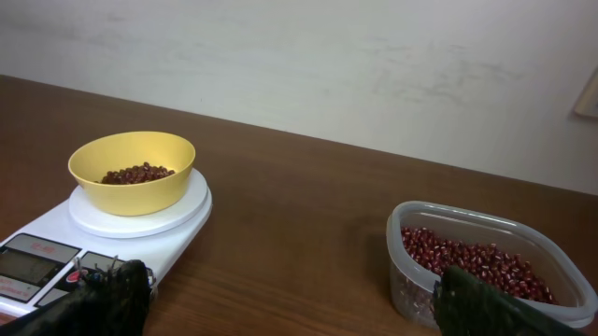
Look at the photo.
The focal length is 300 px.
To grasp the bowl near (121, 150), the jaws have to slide left.
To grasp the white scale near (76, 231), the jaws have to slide left.
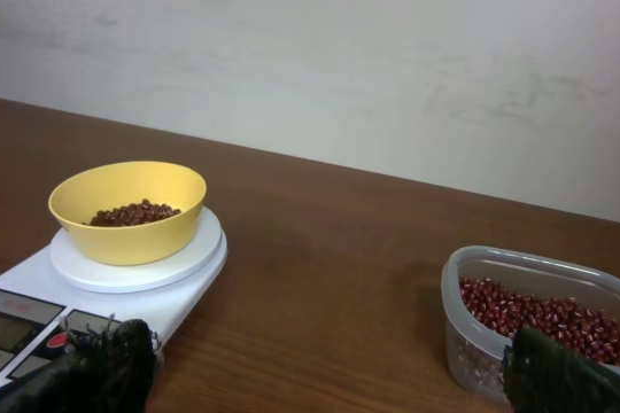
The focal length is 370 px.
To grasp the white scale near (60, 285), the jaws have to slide left.
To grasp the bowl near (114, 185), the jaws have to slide left.
